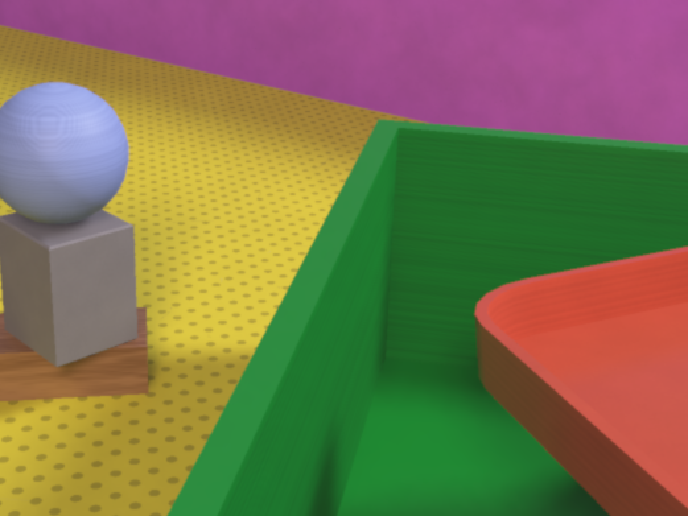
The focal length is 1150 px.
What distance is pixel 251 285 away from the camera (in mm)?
640

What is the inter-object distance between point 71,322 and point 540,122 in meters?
0.481

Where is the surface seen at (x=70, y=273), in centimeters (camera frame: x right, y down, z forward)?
(-11.6, 0.7, 48.8)

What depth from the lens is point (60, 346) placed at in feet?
1.628

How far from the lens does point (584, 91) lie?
0.847 meters

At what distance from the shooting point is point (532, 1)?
2.780 ft

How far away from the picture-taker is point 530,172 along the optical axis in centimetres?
51.4

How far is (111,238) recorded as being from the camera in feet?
1.630

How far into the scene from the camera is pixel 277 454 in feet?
1.032

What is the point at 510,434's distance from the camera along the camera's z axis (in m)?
0.504

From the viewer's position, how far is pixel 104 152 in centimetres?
47.5

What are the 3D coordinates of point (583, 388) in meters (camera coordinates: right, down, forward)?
(0.077, 0.042, 0.373)

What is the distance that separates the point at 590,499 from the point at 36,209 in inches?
10.00

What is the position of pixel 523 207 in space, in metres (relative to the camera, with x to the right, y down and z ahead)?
(0.081, -0.023, 0.521)
